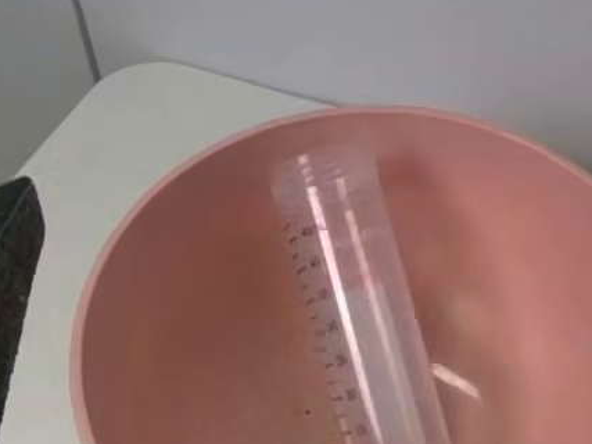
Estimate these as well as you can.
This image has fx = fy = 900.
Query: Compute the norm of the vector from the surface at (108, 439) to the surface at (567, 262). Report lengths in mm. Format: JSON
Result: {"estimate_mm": 137}
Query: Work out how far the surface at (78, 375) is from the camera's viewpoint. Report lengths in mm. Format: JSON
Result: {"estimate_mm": 212}
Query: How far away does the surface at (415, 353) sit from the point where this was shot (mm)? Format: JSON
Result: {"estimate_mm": 252}
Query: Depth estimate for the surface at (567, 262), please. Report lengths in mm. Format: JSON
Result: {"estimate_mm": 257}
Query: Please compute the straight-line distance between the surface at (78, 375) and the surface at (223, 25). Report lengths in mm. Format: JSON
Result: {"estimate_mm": 195}
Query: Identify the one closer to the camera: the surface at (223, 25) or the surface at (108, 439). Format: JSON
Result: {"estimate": "surface at (108, 439)"}
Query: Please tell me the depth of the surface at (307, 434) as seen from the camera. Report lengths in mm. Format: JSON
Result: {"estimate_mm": 275}
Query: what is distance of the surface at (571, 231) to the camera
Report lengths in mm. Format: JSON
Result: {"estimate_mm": 253}
